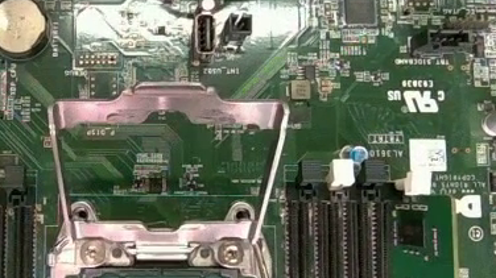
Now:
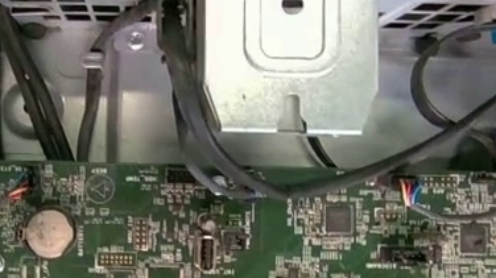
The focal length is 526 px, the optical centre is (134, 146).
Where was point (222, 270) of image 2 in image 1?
[224, 69]
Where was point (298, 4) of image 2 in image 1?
out of view
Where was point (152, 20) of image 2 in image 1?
out of view
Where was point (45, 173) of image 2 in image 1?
out of view
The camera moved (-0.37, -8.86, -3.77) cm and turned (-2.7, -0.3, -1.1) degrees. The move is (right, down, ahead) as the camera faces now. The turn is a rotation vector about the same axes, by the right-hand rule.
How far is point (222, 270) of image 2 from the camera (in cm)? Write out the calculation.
Match in image 1: (224, 69)
Lens distortion: small
Without the rotation = (224, 69) rotated by (2.7, 0.3, 1.1) degrees = (229, 45)
Parallax in y = 45 - 270 = -225 px
Pixels from centre = 45 - 146 = -101 px
Depth = (focal length × move down - pixels from centre × move ahead) / parallax = (526 × (-8.86) - (-101) × (-3.77)) / (-225) = (-4660.36 - 380.77) / (-225) = -5041.13 / (-225) = 22.4 cm
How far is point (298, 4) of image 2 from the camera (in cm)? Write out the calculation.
Match in image 1: out of view, so can't triangulate
Depth ≈ 14.8 cm
